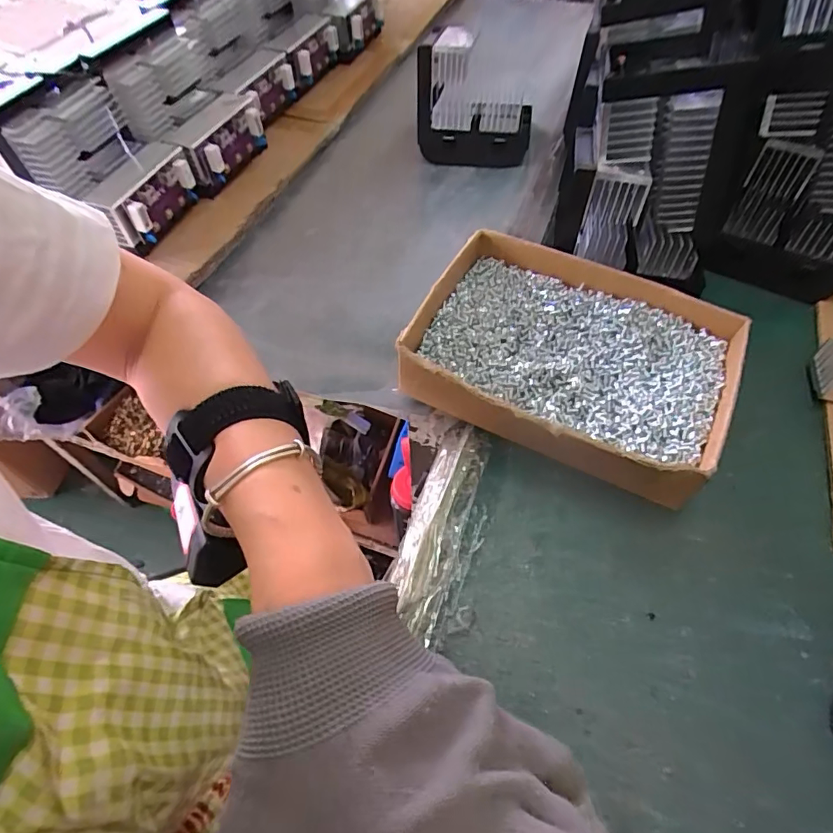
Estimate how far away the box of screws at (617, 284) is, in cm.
35.8
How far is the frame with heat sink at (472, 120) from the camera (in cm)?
52.6
